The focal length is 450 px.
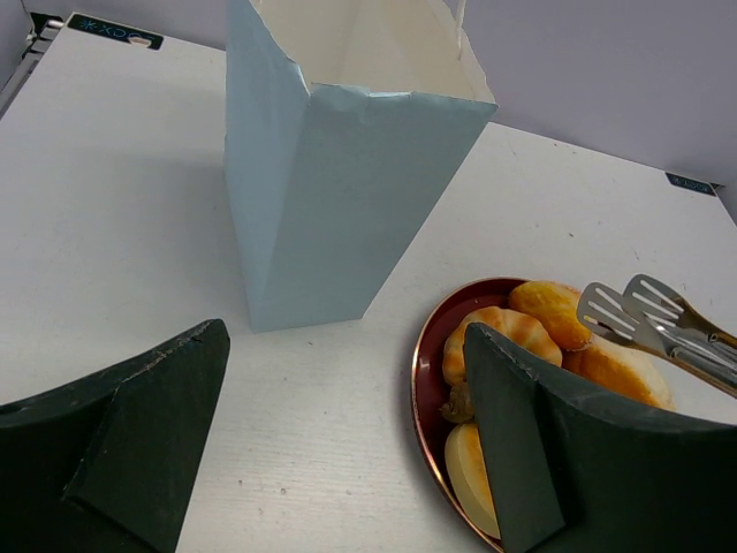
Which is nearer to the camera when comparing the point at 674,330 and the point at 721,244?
the point at 674,330

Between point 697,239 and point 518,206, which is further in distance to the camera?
point 697,239

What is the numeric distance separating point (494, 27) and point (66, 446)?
2.310ft

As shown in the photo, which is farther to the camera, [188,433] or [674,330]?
[674,330]

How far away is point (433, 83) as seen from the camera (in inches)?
12.15

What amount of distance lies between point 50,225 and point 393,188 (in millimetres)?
338

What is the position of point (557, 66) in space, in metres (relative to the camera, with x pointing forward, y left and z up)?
(0.666, -0.294, 0.319)

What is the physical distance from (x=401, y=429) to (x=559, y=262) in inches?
13.25

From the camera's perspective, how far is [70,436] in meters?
0.069

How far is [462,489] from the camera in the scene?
359mm

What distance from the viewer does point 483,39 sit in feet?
2.075

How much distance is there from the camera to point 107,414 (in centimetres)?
7.9

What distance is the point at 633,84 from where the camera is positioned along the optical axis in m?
0.693

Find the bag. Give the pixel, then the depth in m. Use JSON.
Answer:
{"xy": [346, 196], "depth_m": 0.286}

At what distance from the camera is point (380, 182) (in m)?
0.283

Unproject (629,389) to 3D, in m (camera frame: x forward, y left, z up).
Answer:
(0.439, -0.264, -0.107)

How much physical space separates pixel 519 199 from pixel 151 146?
1.600 feet

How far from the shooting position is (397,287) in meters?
0.501
